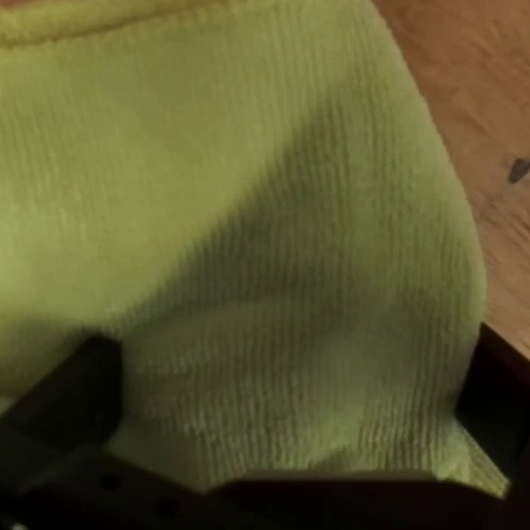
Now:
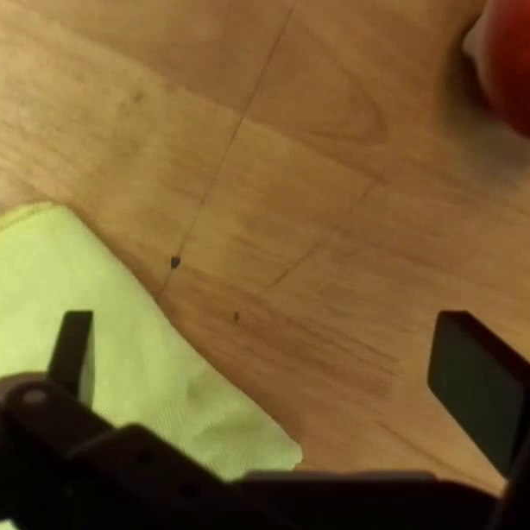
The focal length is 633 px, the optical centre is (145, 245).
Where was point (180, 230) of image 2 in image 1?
out of view
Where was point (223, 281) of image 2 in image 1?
out of view
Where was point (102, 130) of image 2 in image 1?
out of view
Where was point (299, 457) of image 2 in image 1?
out of view
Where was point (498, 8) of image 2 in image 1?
out of view
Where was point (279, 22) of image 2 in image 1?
out of view
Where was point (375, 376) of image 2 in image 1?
out of view
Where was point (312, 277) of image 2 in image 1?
out of view
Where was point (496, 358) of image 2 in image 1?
on the gripper
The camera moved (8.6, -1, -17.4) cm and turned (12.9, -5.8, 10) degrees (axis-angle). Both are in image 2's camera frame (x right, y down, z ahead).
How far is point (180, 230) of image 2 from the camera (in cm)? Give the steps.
Same point in image 1: out of view, so can't triangulate
Depth by eye ~ 31.7 cm
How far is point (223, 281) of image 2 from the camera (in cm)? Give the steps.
Same point in image 1: out of view, so can't triangulate
Depth by eye ~ 32.3 cm
